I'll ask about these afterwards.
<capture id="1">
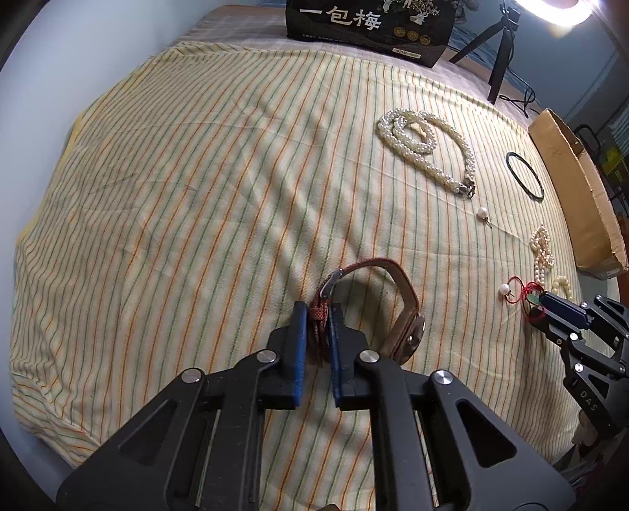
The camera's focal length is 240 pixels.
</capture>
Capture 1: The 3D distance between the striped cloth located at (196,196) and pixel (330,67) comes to 7.8 inches.
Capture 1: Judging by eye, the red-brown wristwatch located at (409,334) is 4.2 inches from the camera.
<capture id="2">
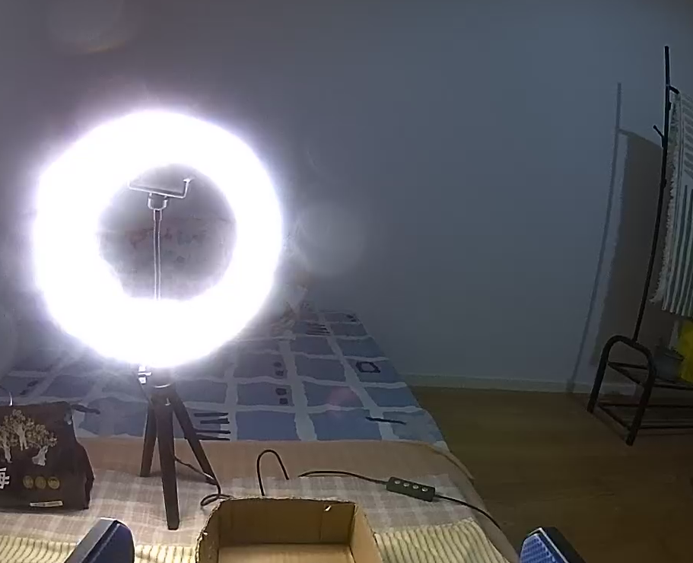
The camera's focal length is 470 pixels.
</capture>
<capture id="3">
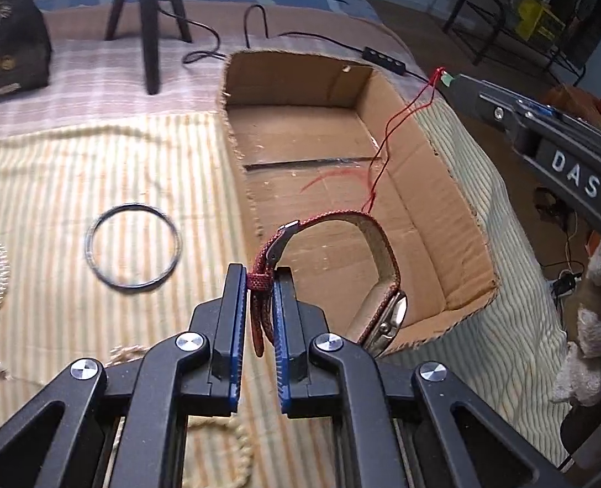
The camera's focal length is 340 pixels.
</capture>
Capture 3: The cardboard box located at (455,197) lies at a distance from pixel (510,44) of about 99.9 inches.
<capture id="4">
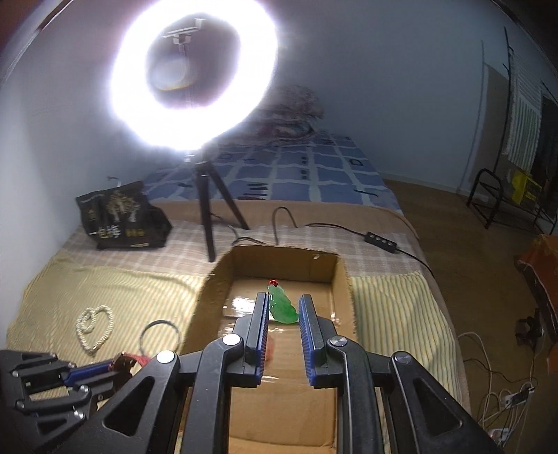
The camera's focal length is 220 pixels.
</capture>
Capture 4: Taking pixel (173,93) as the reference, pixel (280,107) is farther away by 24.4 inches.
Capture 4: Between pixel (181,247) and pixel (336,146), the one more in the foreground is pixel (181,247).
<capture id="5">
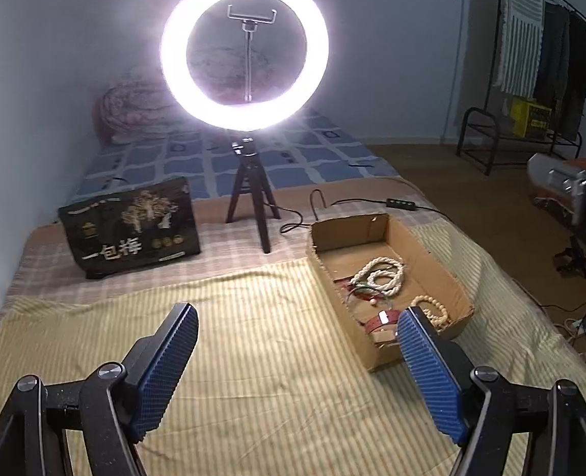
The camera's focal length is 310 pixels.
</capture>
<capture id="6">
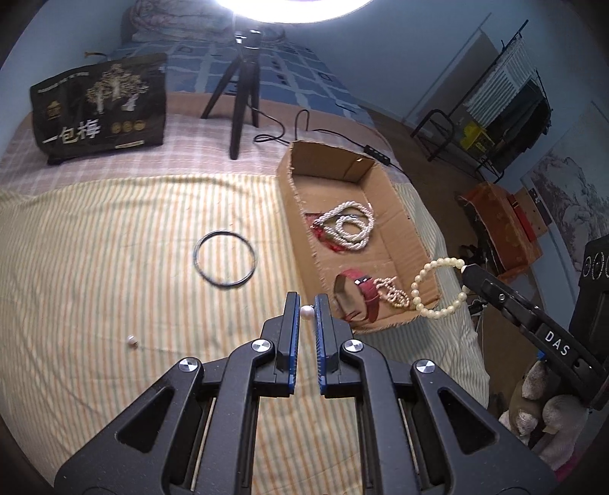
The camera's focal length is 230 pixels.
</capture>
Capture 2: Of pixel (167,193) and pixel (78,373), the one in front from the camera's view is pixel (167,193).
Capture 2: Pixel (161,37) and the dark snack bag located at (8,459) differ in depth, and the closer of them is the dark snack bag located at (8,459).
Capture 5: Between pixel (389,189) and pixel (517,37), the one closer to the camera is pixel (389,189).
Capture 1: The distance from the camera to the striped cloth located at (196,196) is 5.4 inches.
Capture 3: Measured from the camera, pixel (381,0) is 60.1 inches away.
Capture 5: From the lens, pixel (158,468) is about 10.0 inches away.
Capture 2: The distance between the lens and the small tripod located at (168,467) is 20.0 inches.
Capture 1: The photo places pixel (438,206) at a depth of 6.2 inches.
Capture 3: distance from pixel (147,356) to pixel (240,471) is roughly 6.4 inches
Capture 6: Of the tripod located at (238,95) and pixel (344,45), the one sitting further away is pixel (344,45).
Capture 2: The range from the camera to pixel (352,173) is 71.0 inches.
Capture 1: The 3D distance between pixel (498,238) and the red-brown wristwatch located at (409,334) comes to 4.9 inches.
